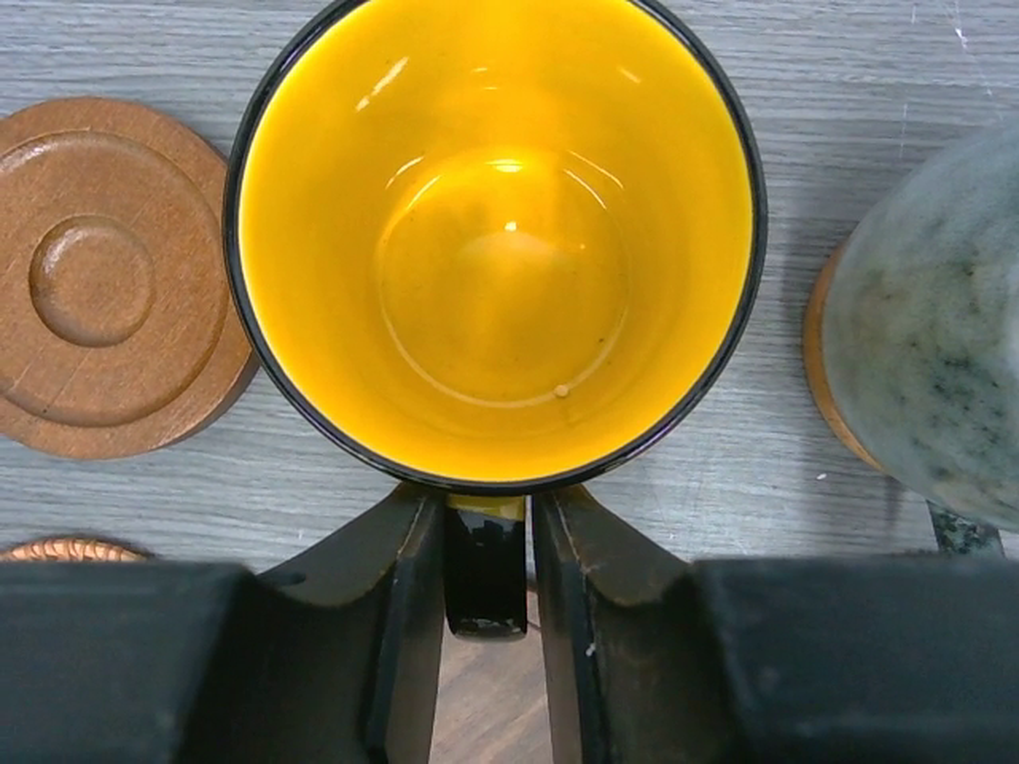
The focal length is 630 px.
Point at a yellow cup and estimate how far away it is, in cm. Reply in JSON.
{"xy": [494, 218], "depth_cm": 13.8}
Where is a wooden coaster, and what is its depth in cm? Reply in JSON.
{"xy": [124, 350], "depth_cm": 19.0}
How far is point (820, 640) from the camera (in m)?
0.03
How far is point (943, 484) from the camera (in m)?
0.13
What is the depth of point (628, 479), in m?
0.20
